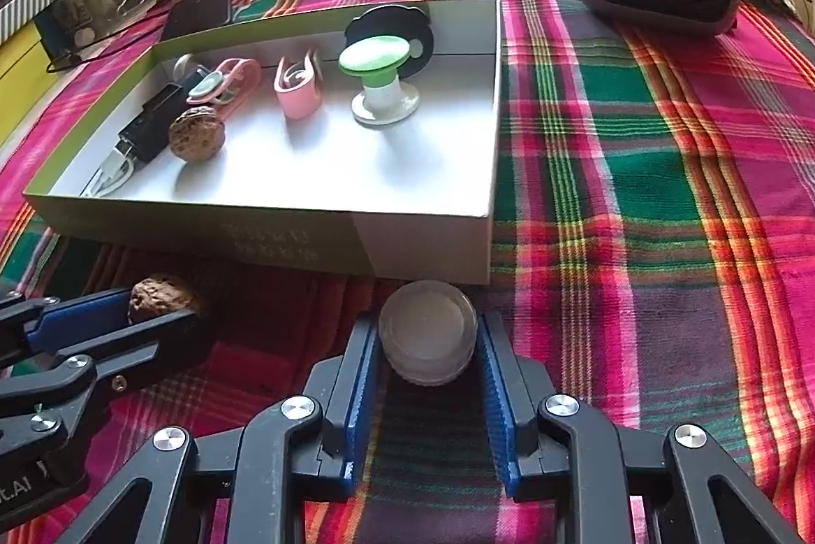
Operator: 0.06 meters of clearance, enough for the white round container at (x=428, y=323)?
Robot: Yep
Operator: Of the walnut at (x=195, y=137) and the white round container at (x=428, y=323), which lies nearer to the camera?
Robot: The white round container
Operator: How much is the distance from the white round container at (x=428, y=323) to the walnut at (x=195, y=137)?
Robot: About 14.9 centimeters
